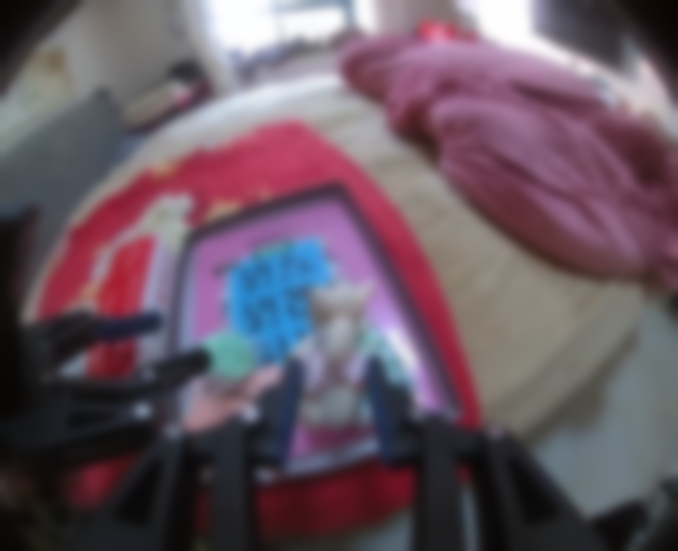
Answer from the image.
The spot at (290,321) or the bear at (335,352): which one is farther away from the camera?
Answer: That's the spot at (290,321).
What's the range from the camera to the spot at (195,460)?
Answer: About 6.1 cm from the camera.
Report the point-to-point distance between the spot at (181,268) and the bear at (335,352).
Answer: 24.1 cm
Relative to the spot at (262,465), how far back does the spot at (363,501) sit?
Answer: About 9.2 cm.
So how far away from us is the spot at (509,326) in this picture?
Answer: Estimated at 21.8 cm.
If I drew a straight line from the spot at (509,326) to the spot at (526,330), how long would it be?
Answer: The distance is about 2.1 cm.
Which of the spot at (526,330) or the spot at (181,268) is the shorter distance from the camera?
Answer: The spot at (526,330) sits closer.
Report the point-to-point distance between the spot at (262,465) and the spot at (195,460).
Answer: Close to 2.2 cm.
